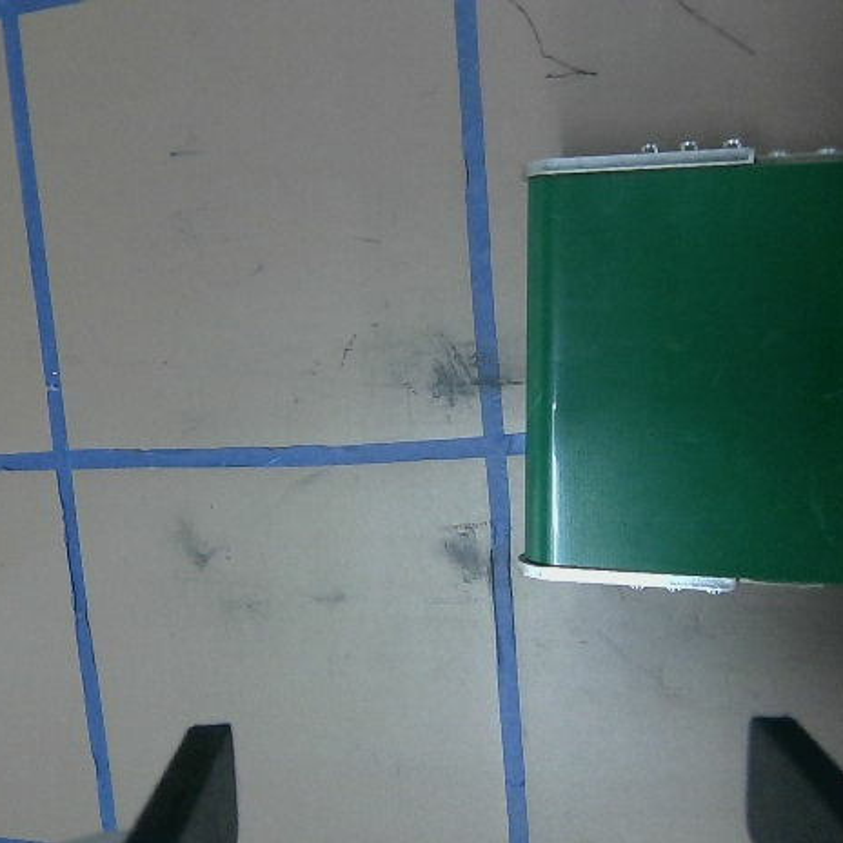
Q1. How far is it, along the gripper's heading, from the fingertips to the belt in cm? Digits only.
A1. 15.0

Q2. In the gripper's frame of reference, is the belt up or down from the jaws' axis, and how much in cm?
A2. 6.9 up

Q3. Should the hand be moved left or right to match up with the belt?
A3. right

